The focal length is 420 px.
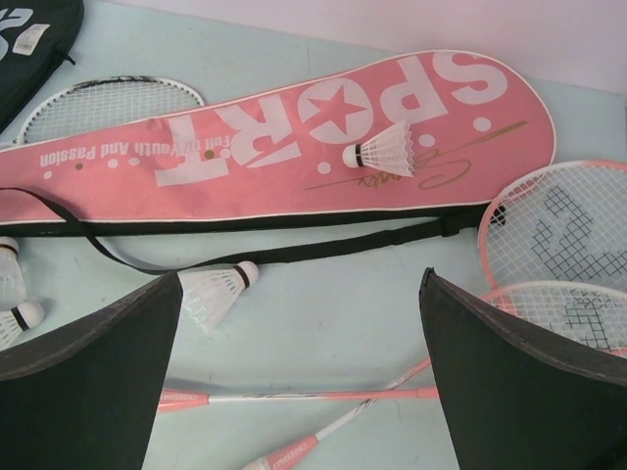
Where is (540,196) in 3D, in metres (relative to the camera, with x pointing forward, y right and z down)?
(0.460, 0.245, -0.042)

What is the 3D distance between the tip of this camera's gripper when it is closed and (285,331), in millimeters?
284

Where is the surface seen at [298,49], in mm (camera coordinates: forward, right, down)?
(613, -22, -270)

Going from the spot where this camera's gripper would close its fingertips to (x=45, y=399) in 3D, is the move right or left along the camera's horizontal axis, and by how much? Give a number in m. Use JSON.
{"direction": "left", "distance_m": 0.040}

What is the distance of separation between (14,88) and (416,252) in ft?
1.895

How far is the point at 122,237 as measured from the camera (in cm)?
47.1

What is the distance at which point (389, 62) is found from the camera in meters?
0.559

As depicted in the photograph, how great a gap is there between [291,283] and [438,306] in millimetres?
322

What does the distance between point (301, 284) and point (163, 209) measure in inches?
6.93

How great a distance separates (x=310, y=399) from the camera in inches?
15.37

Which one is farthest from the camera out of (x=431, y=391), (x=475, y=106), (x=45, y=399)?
(x=475, y=106)

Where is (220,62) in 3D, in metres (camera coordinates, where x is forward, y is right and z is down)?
(0.602, -0.133, -0.249)

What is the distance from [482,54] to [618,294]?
0.346 metres

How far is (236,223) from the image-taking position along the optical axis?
1.529 ft

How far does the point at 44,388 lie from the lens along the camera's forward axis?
6.9 cm

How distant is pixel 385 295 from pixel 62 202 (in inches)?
14.55

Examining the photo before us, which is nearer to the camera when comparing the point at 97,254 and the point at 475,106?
the point at 97,254

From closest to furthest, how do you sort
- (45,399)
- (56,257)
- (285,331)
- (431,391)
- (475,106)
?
(45,399) → (431,391) → (285,331) → (56,257) → (475,106)

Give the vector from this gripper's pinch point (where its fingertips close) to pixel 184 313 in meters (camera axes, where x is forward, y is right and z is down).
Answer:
(0.280, -0.127, 0.064)

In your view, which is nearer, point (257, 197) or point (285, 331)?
point (285, 331)

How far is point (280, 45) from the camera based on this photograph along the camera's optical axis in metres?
0.618

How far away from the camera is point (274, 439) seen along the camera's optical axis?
37.5 cm

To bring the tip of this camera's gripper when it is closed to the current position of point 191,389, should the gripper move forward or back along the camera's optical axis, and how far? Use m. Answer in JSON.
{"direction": "forward", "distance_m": 0.246}

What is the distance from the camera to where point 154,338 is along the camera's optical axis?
0.397ft

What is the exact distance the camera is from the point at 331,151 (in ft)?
1.663

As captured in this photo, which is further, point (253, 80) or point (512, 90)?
point (253, 80)

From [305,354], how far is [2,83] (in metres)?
0.559
